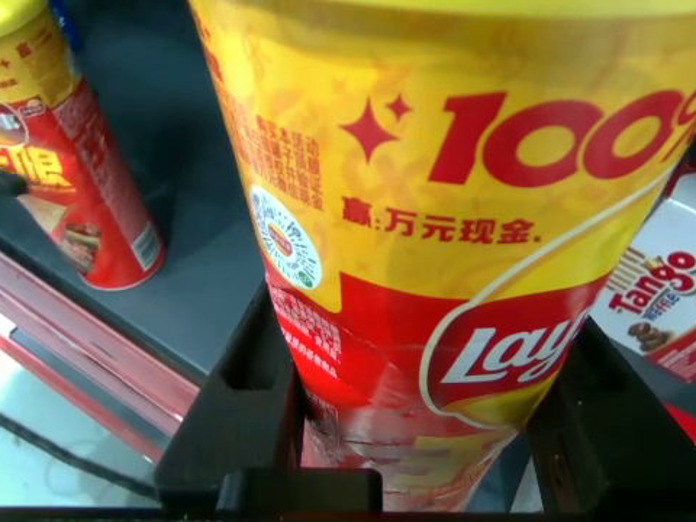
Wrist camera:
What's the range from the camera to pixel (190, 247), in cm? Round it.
Roughly 39 centimeters from the viewpoint.
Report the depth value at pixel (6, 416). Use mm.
It's roughly 1200 millimeters from the lens.
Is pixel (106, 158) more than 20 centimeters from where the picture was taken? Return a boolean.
true
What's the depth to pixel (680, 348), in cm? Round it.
It's about 32 centimeters away.
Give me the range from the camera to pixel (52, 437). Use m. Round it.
It's roughly 1.17 meters from the lens.
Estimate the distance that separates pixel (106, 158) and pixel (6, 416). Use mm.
Close to 1225 millimeters.
